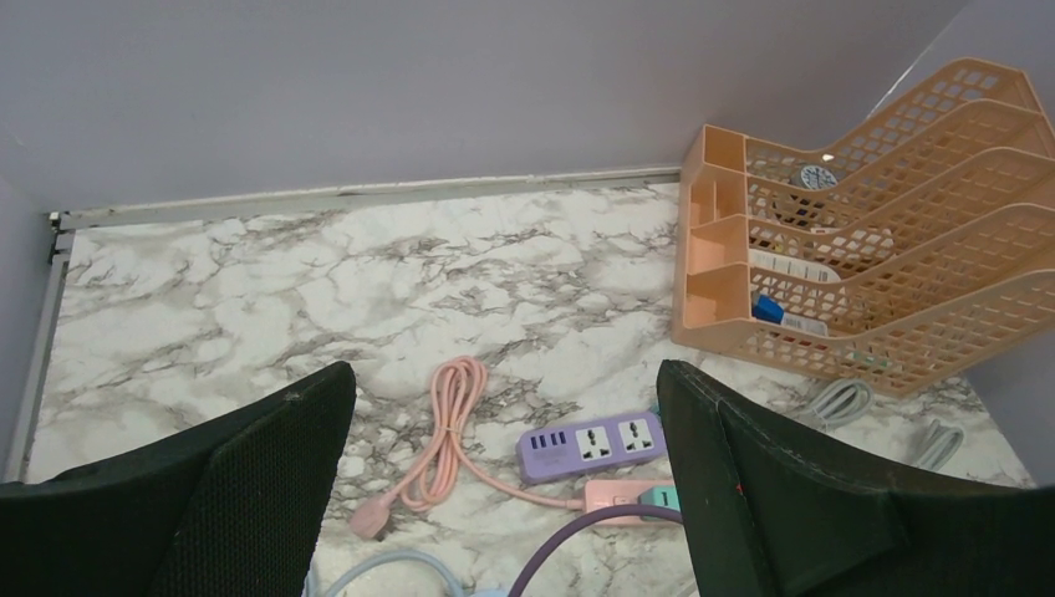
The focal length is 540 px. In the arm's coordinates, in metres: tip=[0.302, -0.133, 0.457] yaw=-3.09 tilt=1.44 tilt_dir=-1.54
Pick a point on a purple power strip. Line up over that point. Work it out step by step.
Purple power strip: at (565, 450)
Going straight down, the gripper lands at: (443, 563)
Error right in the image ≈ 0.118 m
Error up in the image ≈ 0.107 m
Image right, in the arm's axes = (cos(yaw), sin(yaw)) = (cos(-3.09), sin(-3.09)) = (-0.999, -0.052)
Image up, in the arm's axes = (-sin(yaw), cos(yaw)) = (0.052, -0.999)
Move = error right * image right + error up * image up = 0.118 * (-0.999, -0.052) + 0.107 * (0.052, -0.999) = (-0.112, -0.113) m
Target = tip + move = (0.302, -0.133) + (-0.112, -0.113) = (0.190, -0.246) m
Distance to move = sqrt((-0.112)^2 + (-0.113)^2) = 0.159 m
Lined up before moving (within 0.02 m)? 0.159 >= 0.02, so no
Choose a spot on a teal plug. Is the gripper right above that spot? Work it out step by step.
Teal plug: at (661, 496)
Going straight down, the gripper lands at: (443, 563)
Error right in the image ≈ 0.201 m
Error up in the image ≈ 0.054 m
Image right, in the arm's axes = (cos(yaw), sin(yaw)) = (cos(-3.09), sin(-3.09)) = (-0.999, -0.052)
Image up, in the arm's axes = (-sin(yaw), cos(yaw)) = (0.052, -0.999)
Move = error right * image right + error up * image up = 0.201 * (-0.999, -0.052) + 0.054 * (0.052, -0.999) = (-0.198, -0.064) m
Target = tip + move = (0.302, -0.133) + (-0.198, -0.064) = (0.104, -0.197) m
Distance to move = sqrt((-0.198)^2 + (-0.064)^2) = 0.208 m
Lined up (within 0.02 m)? 0.208 >= 0.02, so no
